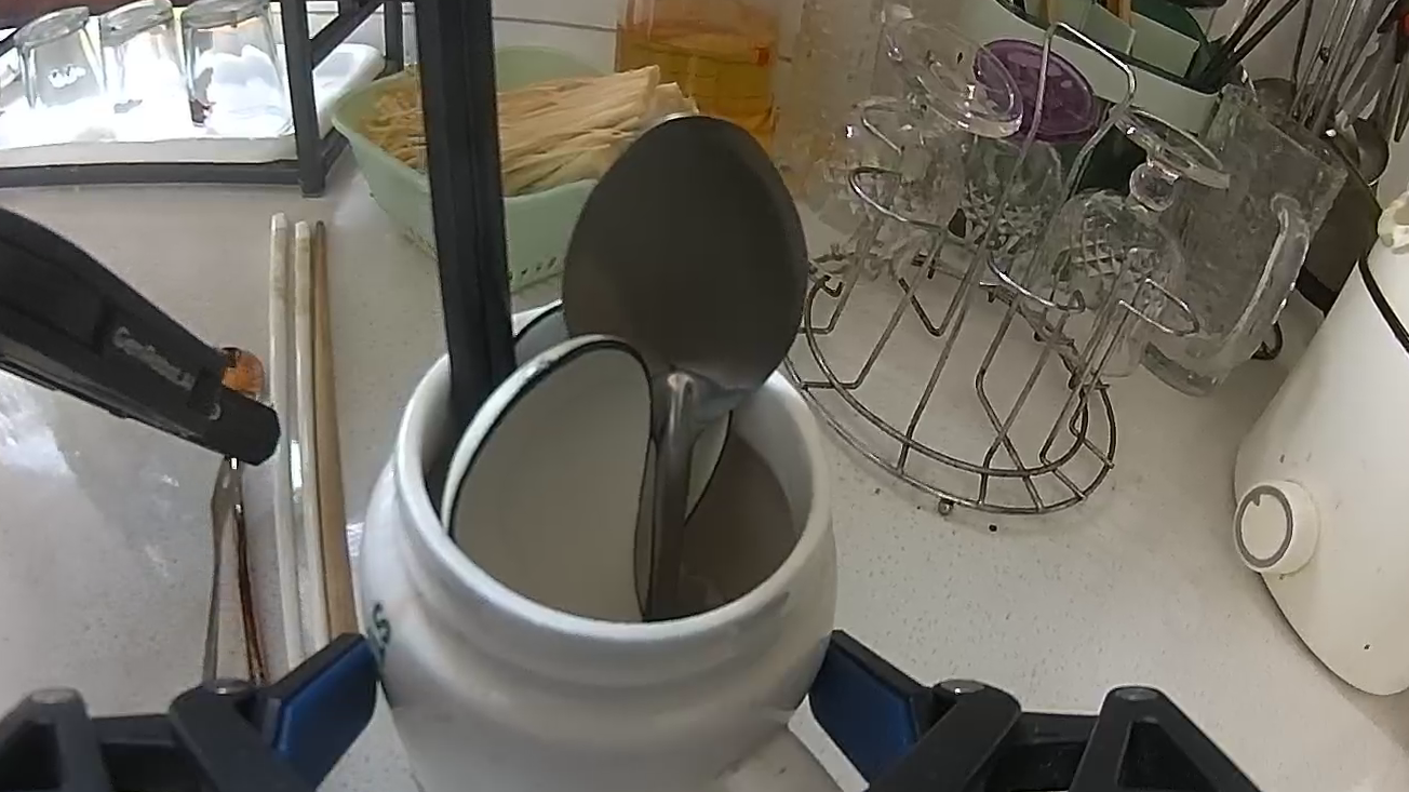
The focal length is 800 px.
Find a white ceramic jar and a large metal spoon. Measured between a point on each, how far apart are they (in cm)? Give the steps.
White ceramic jar: at (577, 707), depth: about 9.5 cm
Large metal spoon: at (685, 274), depth: about 10.6 cm
Offset in the image plane: about 5.7 cm
Depth offset = 10.6 - 9.5 = 1.1 cm
Distance = sqrt(offset in the image plane^2 + depth offset^2) = sqrt(5.7^2 + 1.1^2) = 5.8 cm
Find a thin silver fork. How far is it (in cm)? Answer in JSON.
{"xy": [220, 534], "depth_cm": 25.0}
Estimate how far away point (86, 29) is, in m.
0.388
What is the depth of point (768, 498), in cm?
11.9
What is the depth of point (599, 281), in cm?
10.7
